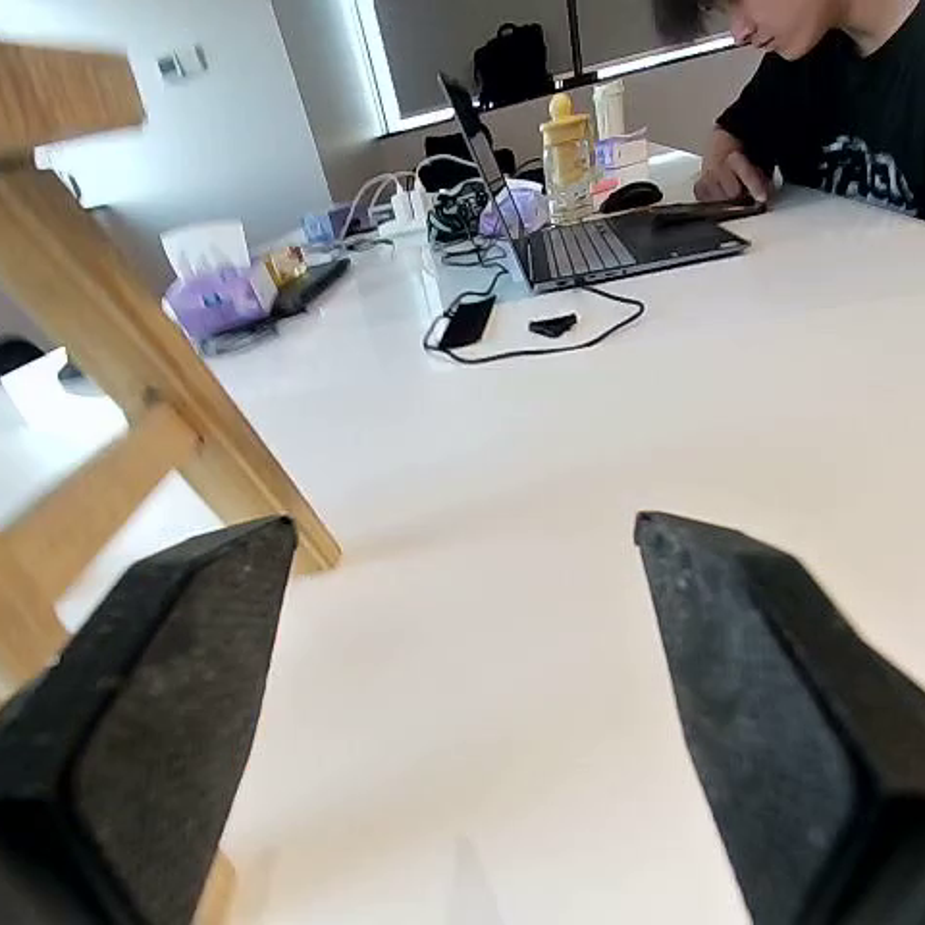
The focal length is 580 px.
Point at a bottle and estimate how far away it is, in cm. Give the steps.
Location: (567, 135)
Edge pixels: (544, 160), (594, 157)
Size in pixels = √((594 − 544)² + (160 − 157)²) = 50 px
Real size ≈ 7.7 cm
Distance from the camera = focal length × real size ÷ size in pixels = 580 × 7.7 ÷ 50 = 89.3 cm
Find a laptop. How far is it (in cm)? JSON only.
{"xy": [623, 245], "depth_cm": 75.3}
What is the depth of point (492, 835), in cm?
18.4
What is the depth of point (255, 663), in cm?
8.5
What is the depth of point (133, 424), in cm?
22.8
